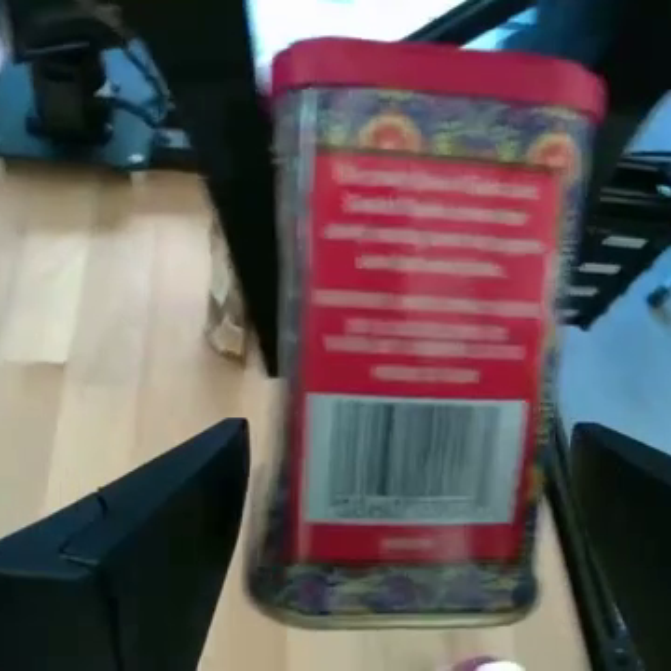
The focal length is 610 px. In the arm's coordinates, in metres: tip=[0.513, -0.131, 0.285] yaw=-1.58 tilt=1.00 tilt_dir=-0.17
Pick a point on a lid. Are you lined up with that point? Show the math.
Lid: at (328, 62)
Where the gripper would land, going straight down: (408, 446)
Gap right in the picture: about -0.027 m
Gap up in the picture: about 0.024 m
Picture right, in the arm's axes = (cos(yaw), sin(yaw)) = (cos(-1.58), sin(-1.58)) = (-0.009, -1.000)
Picture up, in the arm's axes = (-sin(yaw), cos(yaw)) = (1.000, -0.009)
Move = gap right * picture right + gap up * picture up = -0.027 * (-0.009, -1.000) + 0.024 * (1.000, -0.009) = (0.024, 0.027) m
Goal = tip + move = (0.513, -0.131) + (0.024, 0.027) = (0.537, -0.104) m
Length of the move = sqrt(0.024^2 + 0.027^2) = 0.036 m
Lined up (within 0.02 m)? 0.036 >= 0.02, so no
